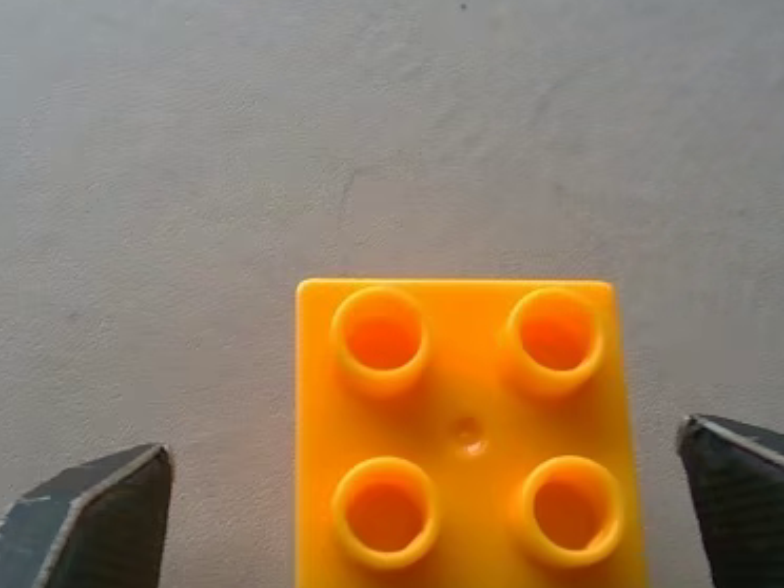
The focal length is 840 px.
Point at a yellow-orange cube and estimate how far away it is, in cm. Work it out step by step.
Position in the image: (468, 449)
Edge pixels: (295, 449), (630, 442)
Size in pixels = sqrt((630 - 295)^2 + (449 - 442)^2) = 335 px
Real size: about 3.7 cm
Distance from the camera = focal length * real size / size in pixels = 840 * 3.7 / 335 = 9.3 cm
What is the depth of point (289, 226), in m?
0.133
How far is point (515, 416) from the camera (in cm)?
9.2
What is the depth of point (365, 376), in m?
0.090
